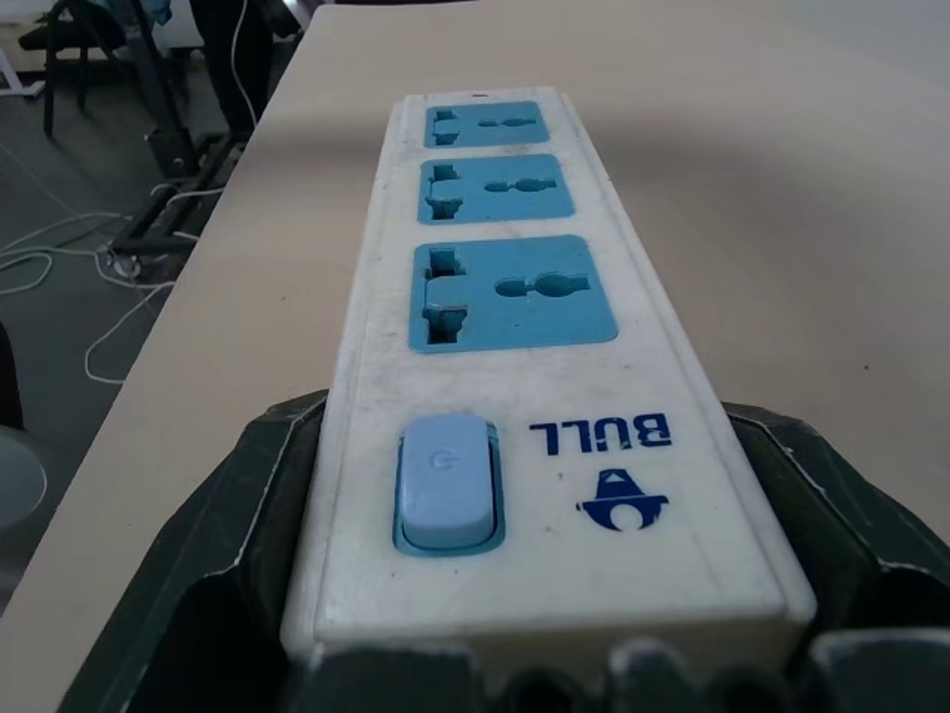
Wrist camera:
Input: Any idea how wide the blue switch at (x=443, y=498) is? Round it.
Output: roughly 1 cm
